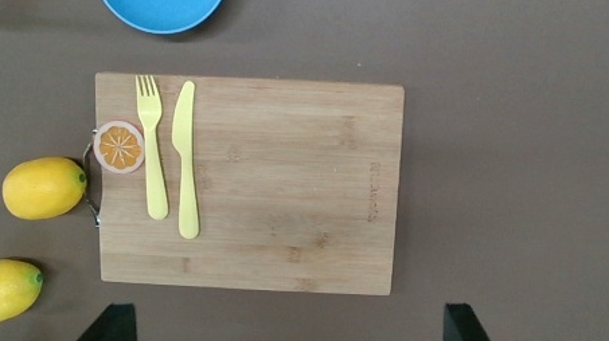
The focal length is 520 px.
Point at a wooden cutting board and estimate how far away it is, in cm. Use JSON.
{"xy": [297, 159], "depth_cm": 56.3}
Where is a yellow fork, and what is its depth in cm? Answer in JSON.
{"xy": [145, 85], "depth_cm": 54.9}
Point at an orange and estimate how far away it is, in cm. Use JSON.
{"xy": [118, 142], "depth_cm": 55.8}
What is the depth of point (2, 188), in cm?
58.6
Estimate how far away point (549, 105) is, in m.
0.56
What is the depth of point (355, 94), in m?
0.55
